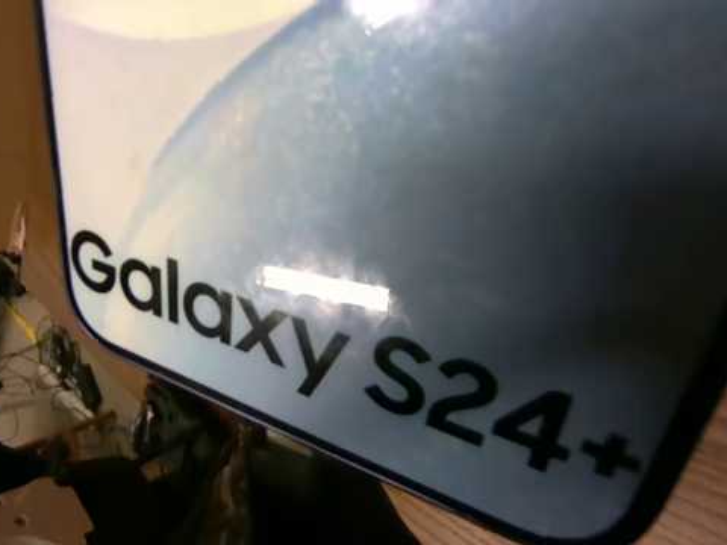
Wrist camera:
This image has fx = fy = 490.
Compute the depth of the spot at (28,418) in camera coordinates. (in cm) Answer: Around 256.4 centimeters.
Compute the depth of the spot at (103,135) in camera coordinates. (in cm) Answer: Around 5.7 centimeters.
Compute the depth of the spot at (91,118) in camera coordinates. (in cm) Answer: Around 5.8 centimeters.
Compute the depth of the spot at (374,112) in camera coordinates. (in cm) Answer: Around 4.3 centimeters.
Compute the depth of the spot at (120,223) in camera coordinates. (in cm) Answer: Around 6.1 centimeters.
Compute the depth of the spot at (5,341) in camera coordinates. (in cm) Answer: Around 282.5 centimeters.
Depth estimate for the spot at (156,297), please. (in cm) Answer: The depth is 6.2 centimeters.
